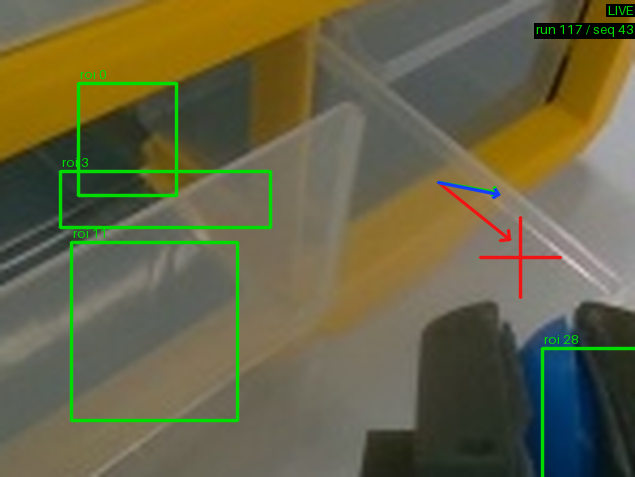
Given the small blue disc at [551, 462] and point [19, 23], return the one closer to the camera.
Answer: The small blue disc at [551, 462].
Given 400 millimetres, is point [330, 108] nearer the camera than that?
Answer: Yep.
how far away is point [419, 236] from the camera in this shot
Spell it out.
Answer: Two hundred sixty-four millimetres.
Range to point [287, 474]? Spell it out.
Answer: Two hundred thirty-four millimetres.
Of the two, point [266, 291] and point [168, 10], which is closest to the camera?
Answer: Point [168, 10].
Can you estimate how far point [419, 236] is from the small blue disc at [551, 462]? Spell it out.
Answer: One hundred eighty-one millimetres.
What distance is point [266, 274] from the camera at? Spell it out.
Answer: Two hundred millimetres.
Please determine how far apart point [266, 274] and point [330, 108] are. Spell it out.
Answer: Thirty-seven millimetres.
